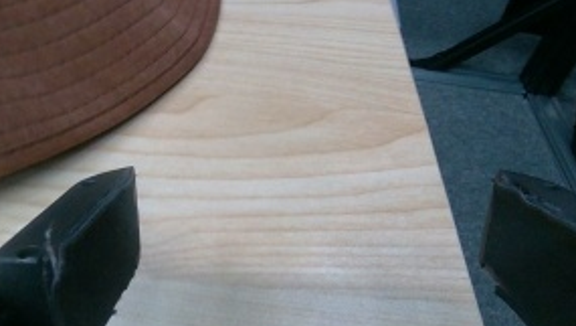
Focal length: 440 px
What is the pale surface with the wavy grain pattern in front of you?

It is a tabletop with a light wood finish.

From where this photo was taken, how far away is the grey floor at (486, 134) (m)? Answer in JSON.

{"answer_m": 1.151}

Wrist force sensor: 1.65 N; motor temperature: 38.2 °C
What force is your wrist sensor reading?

My wrist force sensor is reading 1.65 N.

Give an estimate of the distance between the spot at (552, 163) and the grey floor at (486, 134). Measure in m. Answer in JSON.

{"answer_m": 0.166}

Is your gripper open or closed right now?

My gripper is open, with its two fingers spread wide apart.

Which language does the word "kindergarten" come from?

The word "kindergarten" comes from German.

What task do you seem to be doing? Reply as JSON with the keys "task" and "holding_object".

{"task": "unclear; the open gripper is positioned over the edge of a table", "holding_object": false}

